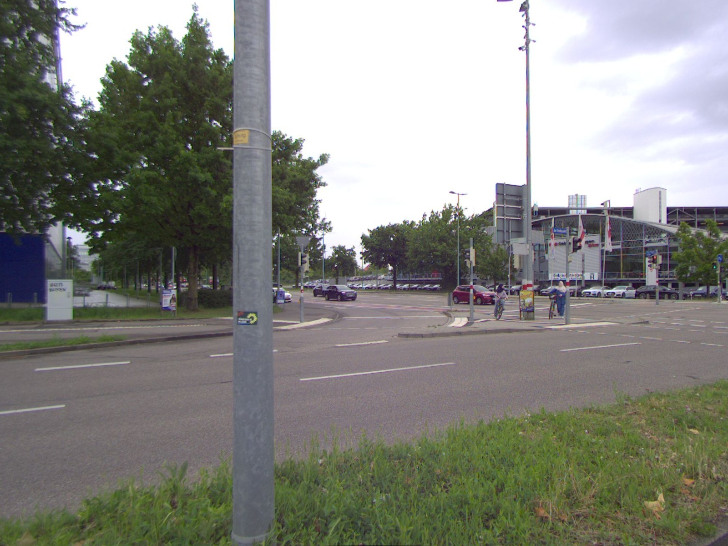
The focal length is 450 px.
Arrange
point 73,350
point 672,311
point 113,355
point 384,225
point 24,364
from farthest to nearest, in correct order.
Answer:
point 384,225
point 672,311
point 73,350
point 113,355
point 24,364

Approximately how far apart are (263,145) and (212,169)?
2184 cm

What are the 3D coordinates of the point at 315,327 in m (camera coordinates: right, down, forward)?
(-1.74, 1.88, 16.11)

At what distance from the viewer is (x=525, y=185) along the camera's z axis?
20.0 meters

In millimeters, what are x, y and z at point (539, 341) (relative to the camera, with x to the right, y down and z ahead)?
(4239, 1588, 10632)

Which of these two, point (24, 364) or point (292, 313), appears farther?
point (292, 313)

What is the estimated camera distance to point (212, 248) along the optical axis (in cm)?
2556

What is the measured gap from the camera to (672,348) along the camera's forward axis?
31.4ft

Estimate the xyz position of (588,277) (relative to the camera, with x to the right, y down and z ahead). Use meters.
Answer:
(33.45, 0.69, 65.50)

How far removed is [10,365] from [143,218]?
18.0m

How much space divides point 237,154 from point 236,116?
0.18m

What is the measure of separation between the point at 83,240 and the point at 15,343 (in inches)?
530

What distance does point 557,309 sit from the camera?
20394 mm

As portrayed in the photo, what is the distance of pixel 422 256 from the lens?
63.1 metres

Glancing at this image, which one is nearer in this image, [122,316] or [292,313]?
[122,316]

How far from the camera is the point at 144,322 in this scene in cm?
1622

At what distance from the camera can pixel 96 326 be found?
1453 cm

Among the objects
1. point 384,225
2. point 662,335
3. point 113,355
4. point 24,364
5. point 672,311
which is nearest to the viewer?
point 24,364

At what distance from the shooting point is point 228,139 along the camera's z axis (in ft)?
6.76

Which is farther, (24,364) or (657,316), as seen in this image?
(657,316)

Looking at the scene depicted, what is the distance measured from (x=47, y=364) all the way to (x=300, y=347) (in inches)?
189

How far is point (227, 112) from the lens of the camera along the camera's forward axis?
203 centimetres

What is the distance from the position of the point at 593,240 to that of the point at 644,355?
6319 centimetres
